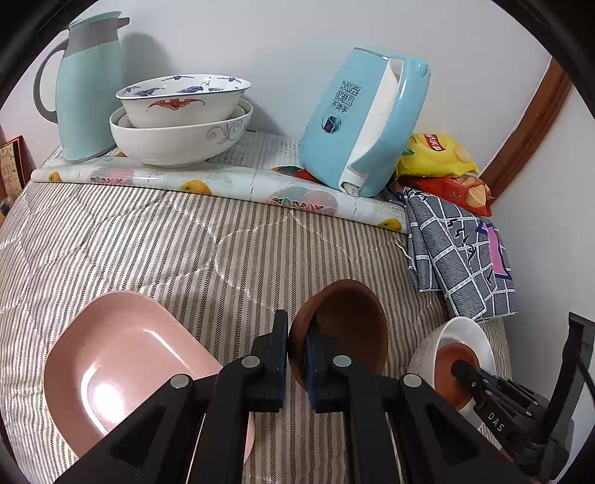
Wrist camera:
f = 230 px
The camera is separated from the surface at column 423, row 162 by 31 cm.
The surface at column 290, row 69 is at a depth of 27 cm.
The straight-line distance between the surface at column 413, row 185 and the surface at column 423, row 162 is 5 cm.
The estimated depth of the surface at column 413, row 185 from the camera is 34 cm.
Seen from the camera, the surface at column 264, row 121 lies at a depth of 35 cm.
